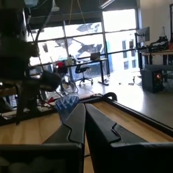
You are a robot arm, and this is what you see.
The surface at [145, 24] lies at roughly 4.78 m from the camera.
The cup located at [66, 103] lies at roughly 0.55 m from the camera.
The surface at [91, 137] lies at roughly 0.09 m from the camera.
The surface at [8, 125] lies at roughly 0.67 m from the camera.
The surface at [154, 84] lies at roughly 3.52 m from the camera.
